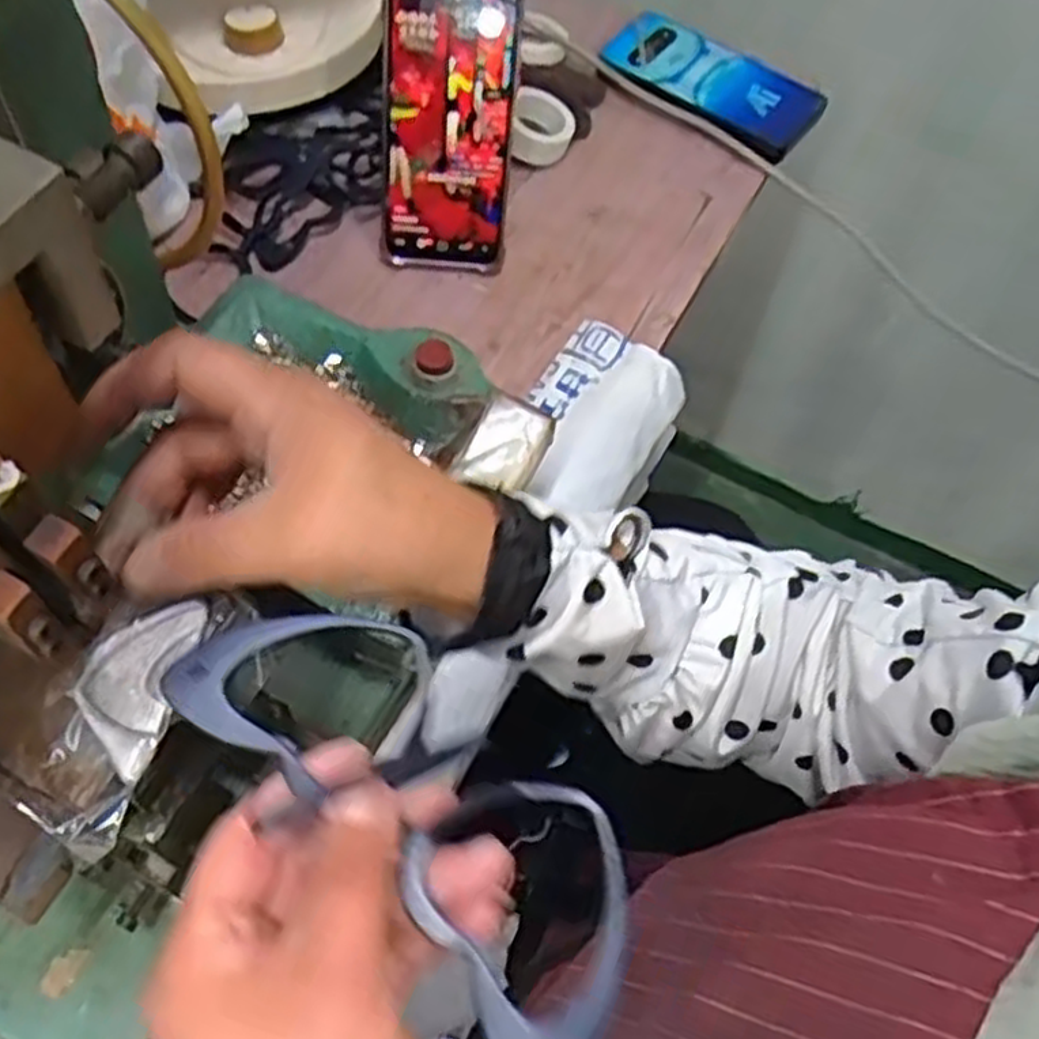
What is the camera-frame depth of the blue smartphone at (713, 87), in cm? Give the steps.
Opposite edges: (623, 26), (808, 133)
Real span across the line of sight ≈ 15.6 cm
Span in pixels = √((808 − 623)² + (133 − 26)²) = 214 px
Focal length ≈ 940 px
Distance = focal length × real span ÷ span in pixels = 940 × 15.6 ÷ 214 = 68.5 cm
